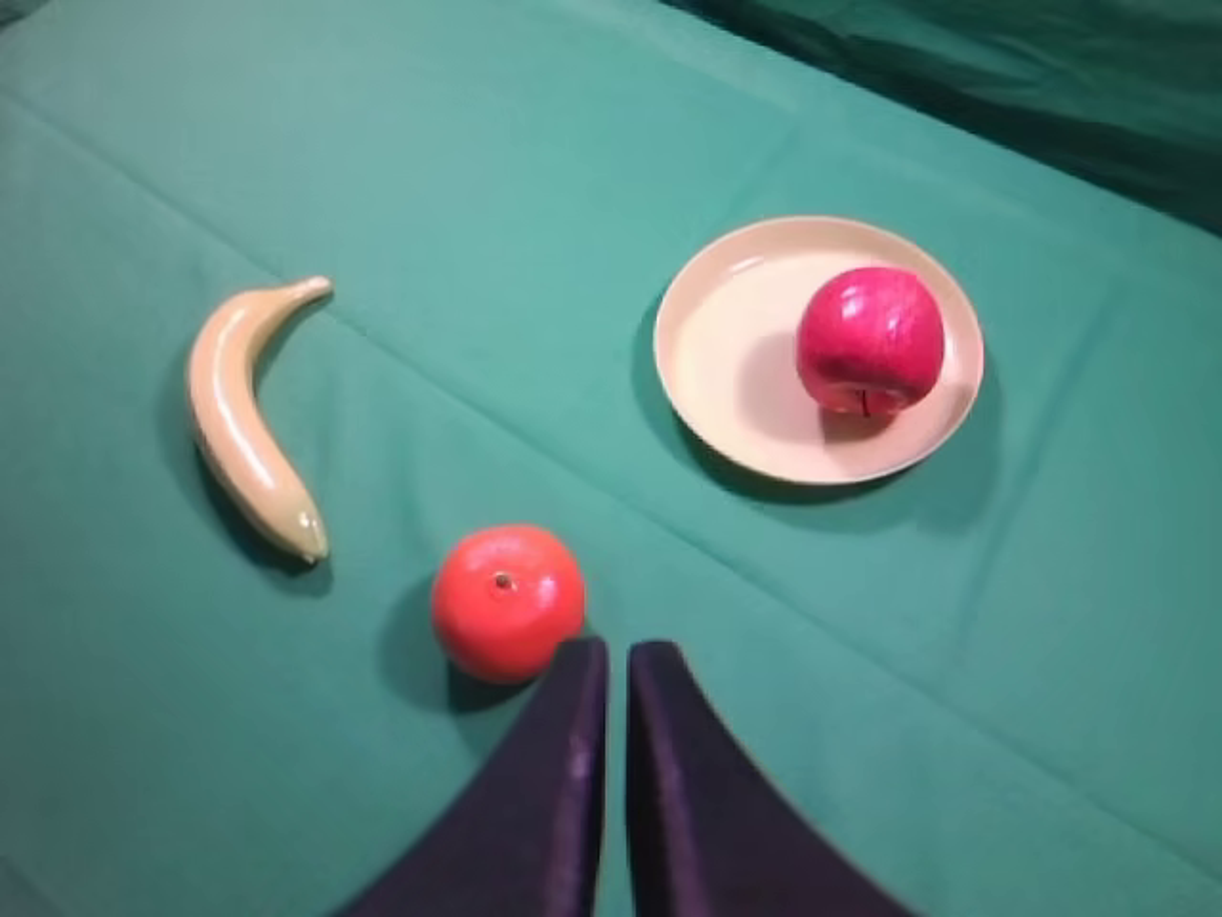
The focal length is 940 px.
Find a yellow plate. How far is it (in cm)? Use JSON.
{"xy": [736, 363], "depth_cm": 53.3}
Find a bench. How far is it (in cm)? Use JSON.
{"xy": [993, 669], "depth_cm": 44.8}
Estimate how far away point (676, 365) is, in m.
0.531
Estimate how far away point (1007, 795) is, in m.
0.422
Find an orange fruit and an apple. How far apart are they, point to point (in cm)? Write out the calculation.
Orange fruit: at (505, 600), depth ≈ 40.5 cm
Apple: at (871, 339), depth ≈ 43.9 cm
Gap across the image ≈ 20.3 cm
Depth gap = 43.9 - 40.5 = 3.4 cm
Distance = sqrt(gap across the image^2 + depth gap^2) = sqrt(20.3^2 + 3.4^2) = 20.6 cm
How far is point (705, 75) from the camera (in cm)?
65.1
